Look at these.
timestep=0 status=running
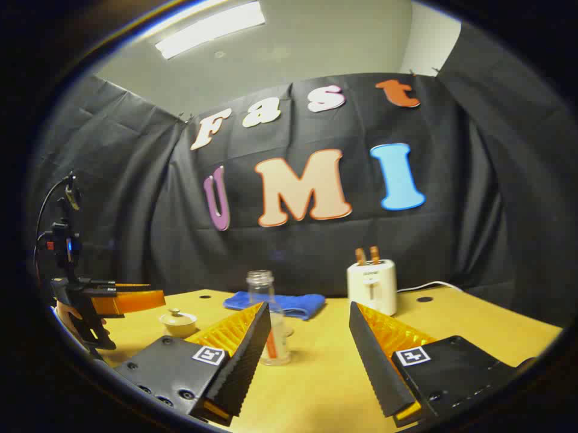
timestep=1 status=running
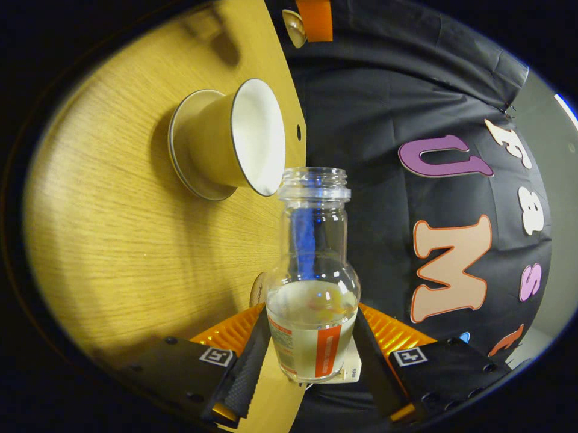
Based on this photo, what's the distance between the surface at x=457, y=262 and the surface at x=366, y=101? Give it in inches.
31.1 in.
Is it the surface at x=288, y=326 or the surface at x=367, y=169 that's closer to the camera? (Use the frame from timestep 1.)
The surface at x=288, y=326.
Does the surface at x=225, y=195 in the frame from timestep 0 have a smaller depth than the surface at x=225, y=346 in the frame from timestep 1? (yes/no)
No.
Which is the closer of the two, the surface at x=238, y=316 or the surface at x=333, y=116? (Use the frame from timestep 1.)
The surface at x=238, y=316.
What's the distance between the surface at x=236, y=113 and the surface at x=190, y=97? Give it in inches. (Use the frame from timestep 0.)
39.7 in.
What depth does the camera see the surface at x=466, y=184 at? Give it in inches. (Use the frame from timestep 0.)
19.2 in.
